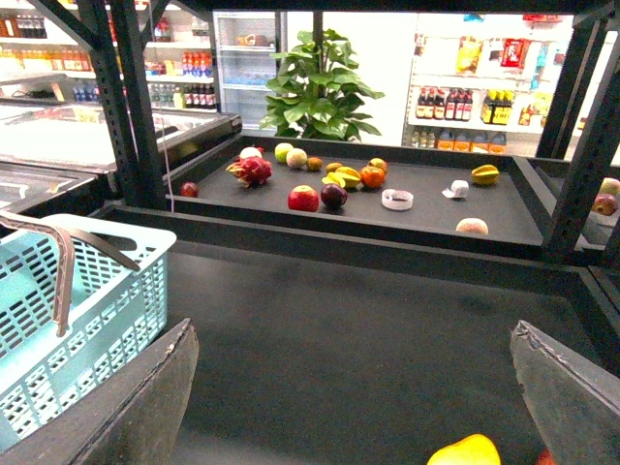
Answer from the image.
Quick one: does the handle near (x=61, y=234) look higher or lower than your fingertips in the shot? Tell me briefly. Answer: The handle near (x=61, y=234) is higher in the shot.
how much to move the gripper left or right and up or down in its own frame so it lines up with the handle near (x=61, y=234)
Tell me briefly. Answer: Move 28.4 cm left and 13.9 cm down.
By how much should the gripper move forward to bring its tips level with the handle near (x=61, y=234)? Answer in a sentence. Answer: The along-axis distance from the fingertips to the handle near (x=61, y=234) works out to 29.0 cm.
